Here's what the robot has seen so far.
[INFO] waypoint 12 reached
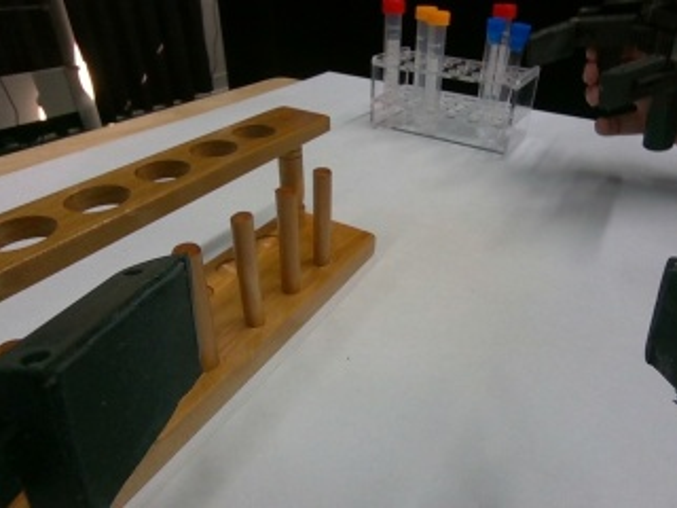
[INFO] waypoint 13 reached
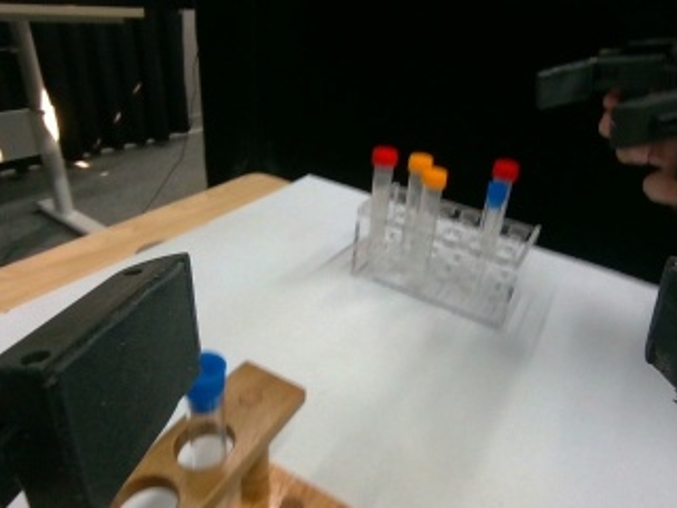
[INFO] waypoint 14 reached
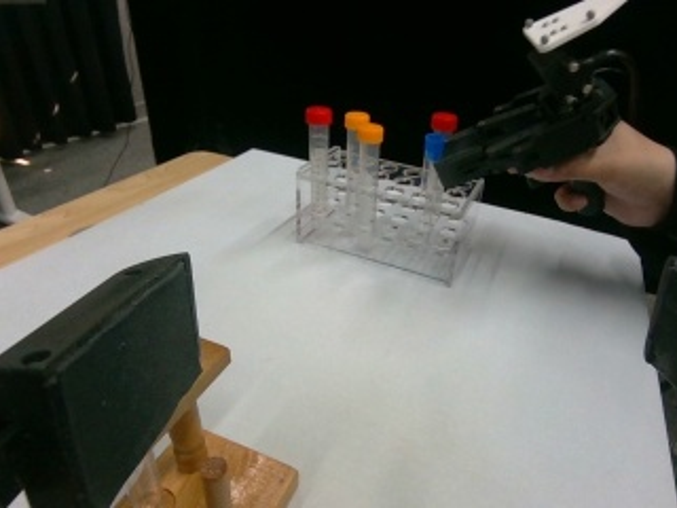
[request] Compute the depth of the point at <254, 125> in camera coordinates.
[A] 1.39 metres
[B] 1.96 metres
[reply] A
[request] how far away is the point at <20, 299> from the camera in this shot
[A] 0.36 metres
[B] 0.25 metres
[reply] A
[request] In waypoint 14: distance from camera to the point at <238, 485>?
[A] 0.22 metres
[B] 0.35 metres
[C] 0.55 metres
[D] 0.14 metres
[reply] A
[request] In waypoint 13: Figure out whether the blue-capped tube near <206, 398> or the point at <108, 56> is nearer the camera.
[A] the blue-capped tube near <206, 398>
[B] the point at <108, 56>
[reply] A
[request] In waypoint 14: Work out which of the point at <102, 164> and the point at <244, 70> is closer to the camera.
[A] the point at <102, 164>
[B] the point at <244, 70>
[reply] B
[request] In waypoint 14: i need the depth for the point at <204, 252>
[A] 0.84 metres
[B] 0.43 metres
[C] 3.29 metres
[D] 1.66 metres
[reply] B
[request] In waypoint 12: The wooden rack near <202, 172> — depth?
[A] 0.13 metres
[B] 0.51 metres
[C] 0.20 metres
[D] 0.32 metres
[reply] C
